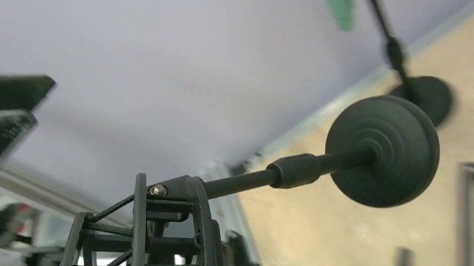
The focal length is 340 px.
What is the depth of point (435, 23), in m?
0.52
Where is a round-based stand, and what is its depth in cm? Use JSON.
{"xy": [434, 94], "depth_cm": 47.6}
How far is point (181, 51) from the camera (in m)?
0.51
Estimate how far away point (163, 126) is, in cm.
59.8
